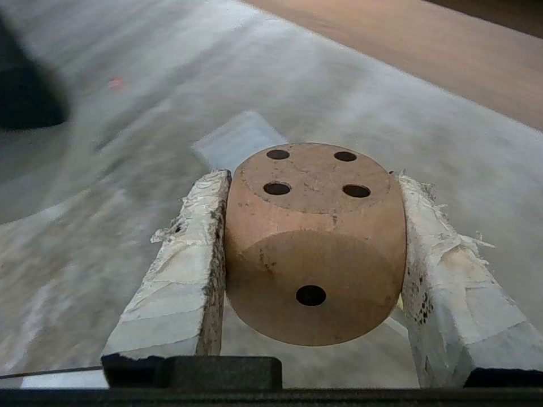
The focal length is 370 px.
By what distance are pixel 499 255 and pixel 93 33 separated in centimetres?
142.9

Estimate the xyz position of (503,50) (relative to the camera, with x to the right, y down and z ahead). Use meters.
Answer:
(0.612, -0.406, 0.944)

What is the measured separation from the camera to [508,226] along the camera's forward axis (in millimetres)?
694

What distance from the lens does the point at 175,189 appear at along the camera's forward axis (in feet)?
2.880

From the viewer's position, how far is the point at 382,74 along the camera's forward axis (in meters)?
0.961

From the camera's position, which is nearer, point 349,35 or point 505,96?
point 505,96

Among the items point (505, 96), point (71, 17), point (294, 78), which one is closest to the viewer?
point (505, 96)

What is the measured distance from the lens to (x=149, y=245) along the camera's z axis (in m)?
0.814

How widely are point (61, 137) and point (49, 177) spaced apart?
142 millimetres

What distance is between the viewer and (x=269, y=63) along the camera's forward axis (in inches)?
41.79

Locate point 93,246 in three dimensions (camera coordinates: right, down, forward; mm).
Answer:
(-406, 99, 838)

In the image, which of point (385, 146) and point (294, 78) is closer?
point (385, 146)

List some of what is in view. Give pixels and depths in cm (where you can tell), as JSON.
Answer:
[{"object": "pale grey carpet", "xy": [480, 187], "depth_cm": 74.7}, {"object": "wooden-looking die", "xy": [314, 242]}]

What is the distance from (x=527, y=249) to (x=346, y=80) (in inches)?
23.05

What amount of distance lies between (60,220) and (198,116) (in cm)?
43.4

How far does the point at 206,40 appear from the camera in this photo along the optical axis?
117.7 cm

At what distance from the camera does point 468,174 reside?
76.7 centimetres

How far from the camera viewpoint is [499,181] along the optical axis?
2.450ft
